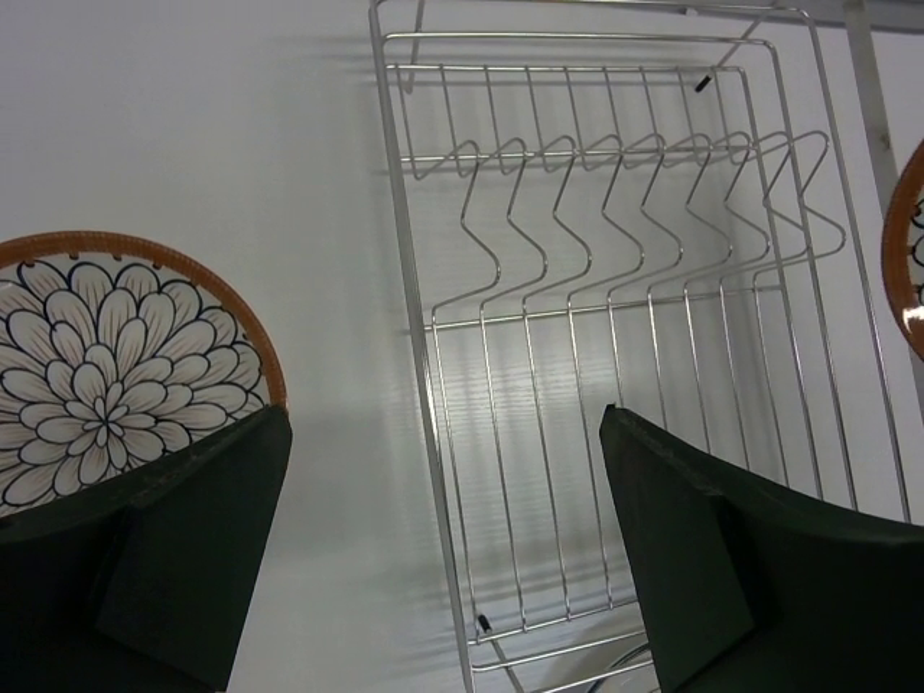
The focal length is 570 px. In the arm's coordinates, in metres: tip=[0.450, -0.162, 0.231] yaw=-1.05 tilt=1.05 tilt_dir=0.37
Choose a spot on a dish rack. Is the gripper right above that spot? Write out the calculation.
Dish rack: at (627, 217)
Spot straight below the gripper: (368, 431)
Offset right in the picture: about 0.185 m
Offset up in the picture: about 0.156 m
Picture right, in the arm's axes = (cos(yaw), sin(yaw)) = (cos(-1.05), sin(-1.05)) = (0.498, -0.867)
Picture up, in the arm's axes = (-sin(yaw), cos(yaw)) = (0.867, 0.498)
Move = offset right * picture right + offset up * picture up = 0.185 * (0.498, -0.867) + 0.156 * (0.867, 0.498) = (0.227, -0.083) m
Target = tip + move = (0.450, -0.162) + (0.227, -0.083) = (0.677, -0.245) m
Length of the move = sqrt(0.227^2 + (-0.083)^2) = 0.242 m
Lined up (within 0.02 m)? 0.242 >= 0.02, so no
